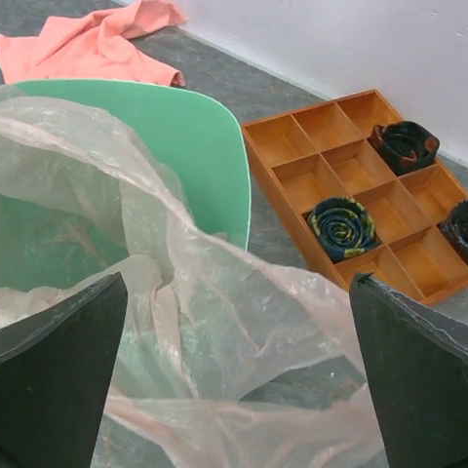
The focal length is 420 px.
Measured sideways from the fingers, the position of the bin seen at x=190, y=127 is 1.6 in left.
